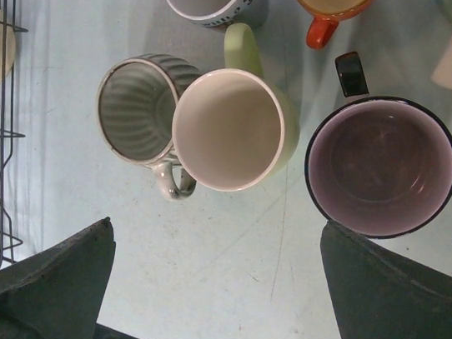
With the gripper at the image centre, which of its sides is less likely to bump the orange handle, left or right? left
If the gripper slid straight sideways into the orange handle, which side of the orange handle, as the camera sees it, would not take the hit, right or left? right
